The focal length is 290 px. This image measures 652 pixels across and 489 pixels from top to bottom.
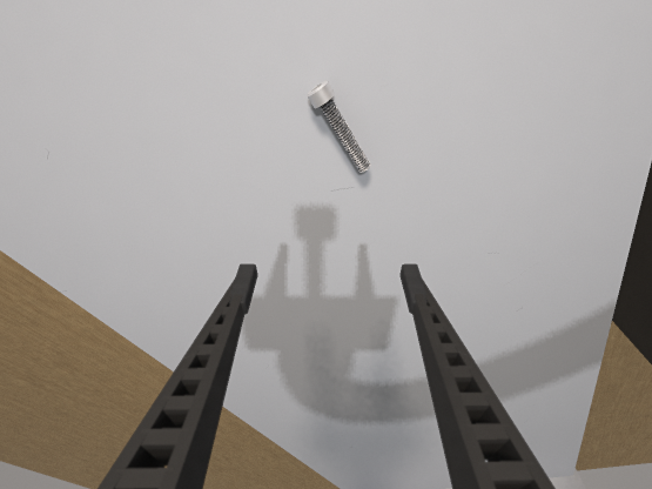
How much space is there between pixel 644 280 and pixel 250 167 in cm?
94.9

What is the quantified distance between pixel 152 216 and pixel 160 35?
0.445 ft

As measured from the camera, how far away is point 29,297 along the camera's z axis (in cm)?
156.8

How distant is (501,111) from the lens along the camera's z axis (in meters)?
0.19

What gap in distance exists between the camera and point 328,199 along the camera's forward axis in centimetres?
23.6

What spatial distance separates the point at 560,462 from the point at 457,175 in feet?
2.46

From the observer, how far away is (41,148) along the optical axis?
0.22 meters

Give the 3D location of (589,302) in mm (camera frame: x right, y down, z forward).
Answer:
(279, 60, 302)

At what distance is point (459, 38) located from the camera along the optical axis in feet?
0.54

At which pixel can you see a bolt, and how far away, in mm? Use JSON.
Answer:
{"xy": [337, 122], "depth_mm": 187}

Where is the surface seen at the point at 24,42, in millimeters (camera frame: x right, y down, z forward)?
(-177, -119, 178)

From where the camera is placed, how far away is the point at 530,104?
185 mm

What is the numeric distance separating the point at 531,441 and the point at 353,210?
0.61 m

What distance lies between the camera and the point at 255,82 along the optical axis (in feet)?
0.61

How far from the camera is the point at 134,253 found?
27.9 centimetres
